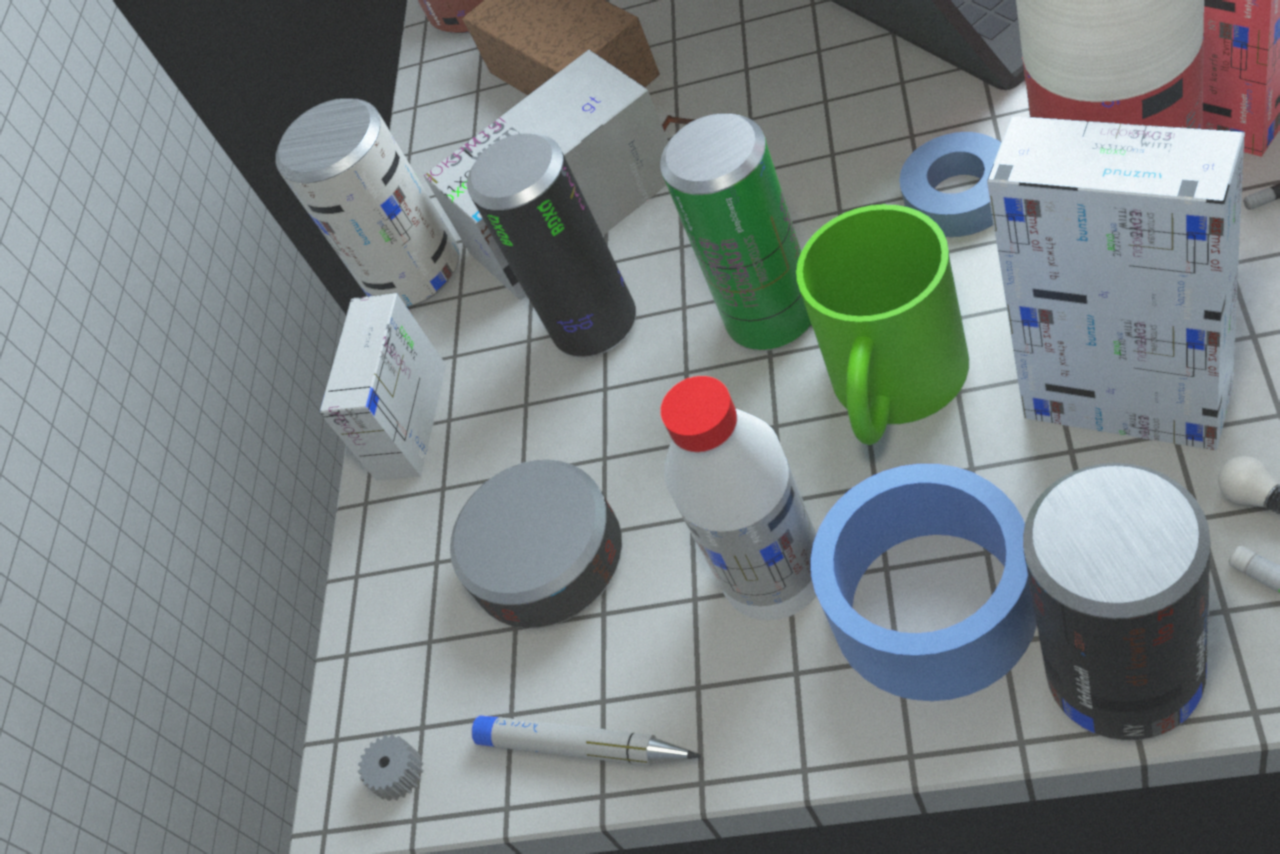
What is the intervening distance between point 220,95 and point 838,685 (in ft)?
8.069

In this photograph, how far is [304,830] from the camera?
0.692m

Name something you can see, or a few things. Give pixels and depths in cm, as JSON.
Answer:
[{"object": "marker", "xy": [576, 741], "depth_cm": 65.9}, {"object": "bottle", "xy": [738, 500], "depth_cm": 59.9}]

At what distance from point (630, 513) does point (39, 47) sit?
30.83 inches

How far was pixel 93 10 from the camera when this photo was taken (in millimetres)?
1296

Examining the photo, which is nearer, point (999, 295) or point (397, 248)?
point (999, 295)

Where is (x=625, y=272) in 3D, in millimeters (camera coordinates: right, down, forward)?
(-9, -93, 843)

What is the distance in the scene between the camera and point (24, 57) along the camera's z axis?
1182mm

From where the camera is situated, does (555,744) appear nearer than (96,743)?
Yes

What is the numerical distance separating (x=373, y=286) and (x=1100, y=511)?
49.3 cm

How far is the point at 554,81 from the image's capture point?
2.792 feet

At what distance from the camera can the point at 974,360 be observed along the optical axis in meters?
0.730

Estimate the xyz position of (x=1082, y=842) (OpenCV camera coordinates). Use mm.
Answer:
(470, 441, 1491)

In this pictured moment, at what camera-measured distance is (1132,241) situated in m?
0.564

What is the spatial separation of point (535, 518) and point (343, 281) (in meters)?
1.732

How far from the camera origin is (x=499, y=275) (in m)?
0.856

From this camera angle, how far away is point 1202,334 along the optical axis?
0.594m

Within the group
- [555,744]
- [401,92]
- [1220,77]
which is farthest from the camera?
[401,92]
